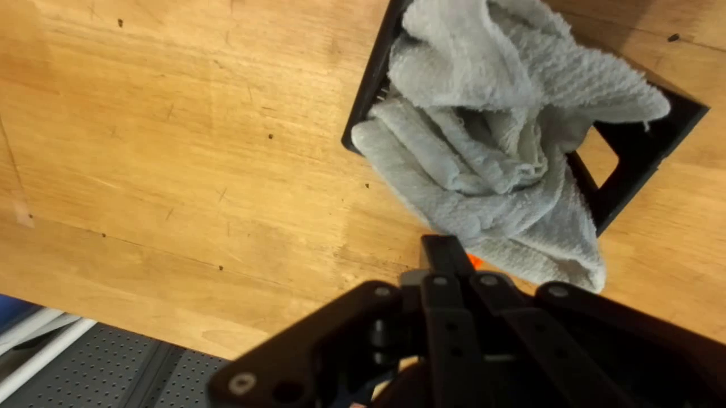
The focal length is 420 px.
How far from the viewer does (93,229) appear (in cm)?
45.2

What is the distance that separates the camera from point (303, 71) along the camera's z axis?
1.062 feet

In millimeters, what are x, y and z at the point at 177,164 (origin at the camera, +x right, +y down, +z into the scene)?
(-175, -40, 389)

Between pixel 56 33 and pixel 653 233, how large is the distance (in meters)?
0.517

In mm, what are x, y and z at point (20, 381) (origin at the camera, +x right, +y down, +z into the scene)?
(-747, 381, 905)

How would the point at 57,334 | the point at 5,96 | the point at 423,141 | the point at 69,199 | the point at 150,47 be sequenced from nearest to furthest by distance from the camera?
the point at 423,141 → the point at 150,47 → the point at 5,96 → the point at 69,199 → the point at 57,334

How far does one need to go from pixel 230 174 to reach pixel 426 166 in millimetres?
261

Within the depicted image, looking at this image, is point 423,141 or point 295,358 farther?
point 423,141

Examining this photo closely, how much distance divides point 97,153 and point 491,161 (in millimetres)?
386

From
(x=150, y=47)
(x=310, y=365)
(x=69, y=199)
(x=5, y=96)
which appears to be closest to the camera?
(x=310, y=365)

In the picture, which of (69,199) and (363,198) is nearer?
(363,198)

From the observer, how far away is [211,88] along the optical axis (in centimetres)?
34.5

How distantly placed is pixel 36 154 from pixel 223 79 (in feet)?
0.756

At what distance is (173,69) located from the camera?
0.342m

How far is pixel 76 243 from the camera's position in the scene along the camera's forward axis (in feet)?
1.536

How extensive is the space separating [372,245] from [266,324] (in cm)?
17.6

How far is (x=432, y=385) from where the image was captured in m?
0.077

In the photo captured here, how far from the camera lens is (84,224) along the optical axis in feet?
1.482

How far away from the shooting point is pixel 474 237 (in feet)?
0.563

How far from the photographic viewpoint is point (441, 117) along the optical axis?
0.172m

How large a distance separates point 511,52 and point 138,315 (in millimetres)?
532

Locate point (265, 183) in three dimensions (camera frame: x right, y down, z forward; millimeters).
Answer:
(-92, -21, 382)

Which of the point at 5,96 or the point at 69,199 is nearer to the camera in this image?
the point at 5,96
